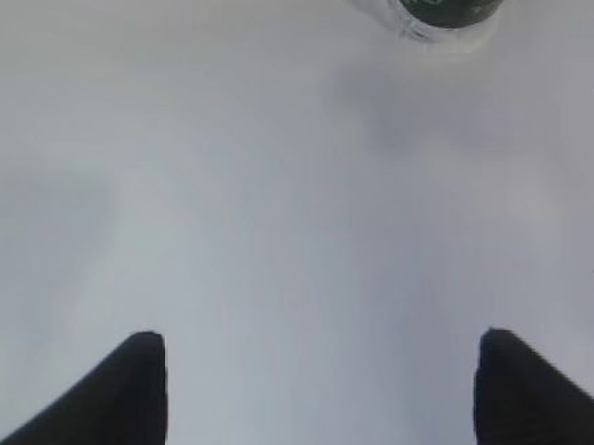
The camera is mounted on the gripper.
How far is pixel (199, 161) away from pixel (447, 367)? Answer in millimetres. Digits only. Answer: 164
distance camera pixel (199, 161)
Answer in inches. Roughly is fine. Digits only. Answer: 14
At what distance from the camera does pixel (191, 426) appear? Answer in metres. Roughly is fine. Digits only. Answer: 0.33
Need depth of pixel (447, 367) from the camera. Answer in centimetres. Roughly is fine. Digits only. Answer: 34
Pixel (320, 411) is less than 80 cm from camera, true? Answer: Yes.
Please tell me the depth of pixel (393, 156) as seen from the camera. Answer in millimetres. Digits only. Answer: 347
